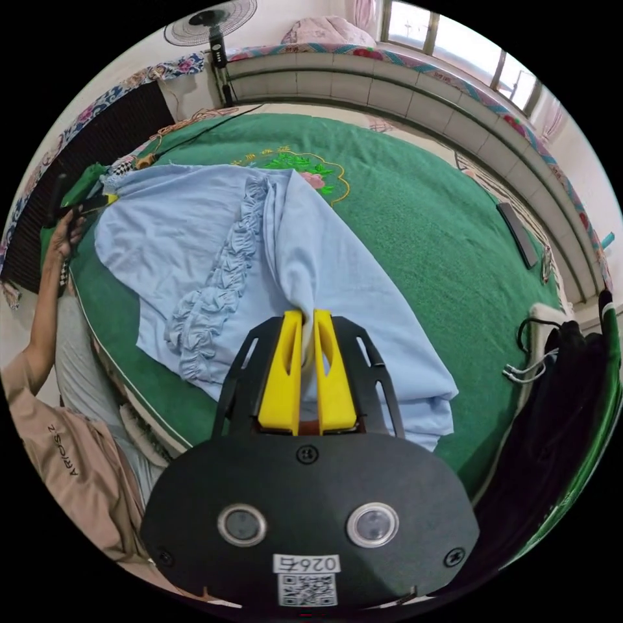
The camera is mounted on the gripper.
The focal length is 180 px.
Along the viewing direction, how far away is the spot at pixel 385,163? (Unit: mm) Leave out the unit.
313
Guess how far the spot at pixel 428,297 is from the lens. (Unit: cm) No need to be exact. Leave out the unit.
23
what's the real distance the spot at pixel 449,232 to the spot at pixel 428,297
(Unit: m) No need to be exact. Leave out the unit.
0.16
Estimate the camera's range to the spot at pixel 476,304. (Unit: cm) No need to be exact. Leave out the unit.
23
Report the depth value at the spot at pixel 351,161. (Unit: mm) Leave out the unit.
315
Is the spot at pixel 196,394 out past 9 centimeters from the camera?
yes
